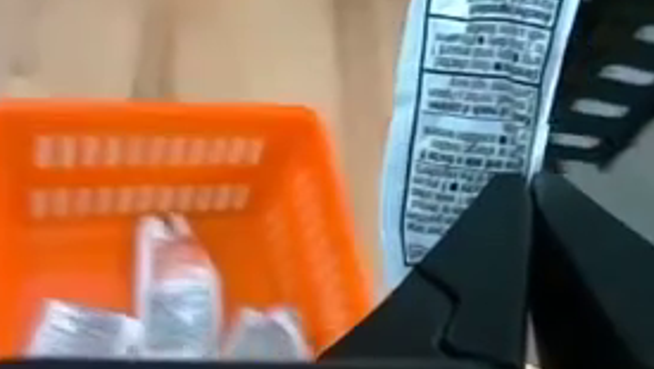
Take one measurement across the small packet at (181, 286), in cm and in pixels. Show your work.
Physical size ≈ 2.8 cm
Endpoints: (136, 286), (219, 286)
Size in the image = 219 - 136 = 83 px
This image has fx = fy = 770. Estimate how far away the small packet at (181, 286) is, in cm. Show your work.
Distance from the camera = focal length · physical size / size in the image = 770 · 2.8 / 83 = 26.0 cm
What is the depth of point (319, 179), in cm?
27.4
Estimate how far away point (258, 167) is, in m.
0.290
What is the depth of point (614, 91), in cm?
61.8
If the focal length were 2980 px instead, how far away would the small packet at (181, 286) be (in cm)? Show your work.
Distance from the camera = focal length · physical size / size in the image = 2980 · 2.8 / 83 = 100.5 cm
